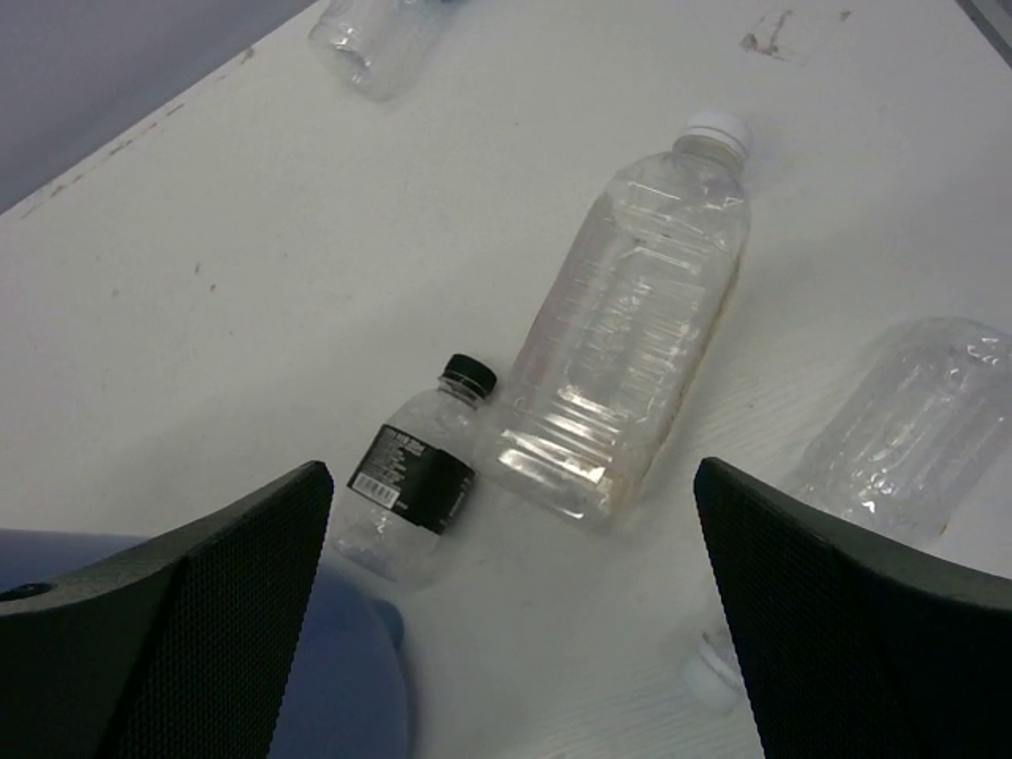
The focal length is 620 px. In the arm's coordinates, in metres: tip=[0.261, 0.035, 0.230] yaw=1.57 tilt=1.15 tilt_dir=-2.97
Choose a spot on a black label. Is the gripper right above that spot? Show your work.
Black label: at (405, 475)
Spot straight below the gripper: (632, 504)
Offset right in the image ≈ -0.124 m
Offset up in the image ≈ 0.018 m
Image right, in the arm's axes = (cos(yaw), sin(yaw)) = (cos(1.57), sin(1.57)) = (0.001, 1.000)
Image up, in the arm's axes = (-sin(yaw), cos(yaw)) = (-1.000, 0.001)
Move = offset right × image right + offset up × image up = -0.124 × (0.001, 1.000) + 0.018 × (-1.000, 0.001) = (-0.018, -0.124) m
New position = tip + move = (0.261, 0.035) + (-0.018, -0.124) = (0.243, -0.089) m
Distance to move = √((-0.018)² + (-0.124)²) = 0.125 m
Lined up (within 0.02 m)? 0.125 ≥ 0.02, so no
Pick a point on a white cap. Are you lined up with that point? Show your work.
White cap: at (715, 125)
Spot straight below the gripper: (632, 504)
Offset right in the image ≈ 0.052 m
Offset up in the image ≈ 0.198 m
Image right, in the arm's axes = (cos(yaw), sin(yaw)) = (cos(1.57), sin(1.57)) = (0.001, 1.000)
Image up, in the arm's axes = (-sin(yaw), cos(yaw)) = (-1.000, 0.001)
Move = offset right × image right + offset up × image up = 0.052 × (0.001, 1.000) + 0.198 × (-1.000, 0.001) = (-0.198, 0.052) m
New position = tip + move = (0.261, 0.035) + (-0.198, 0.052) = (0.063, 0.087) m
Distance to move = √((-0.198)² + 0.052²) = 0.205 m
Lined up (within 0.02 m)? 0.205 ≥ 0.02, so no
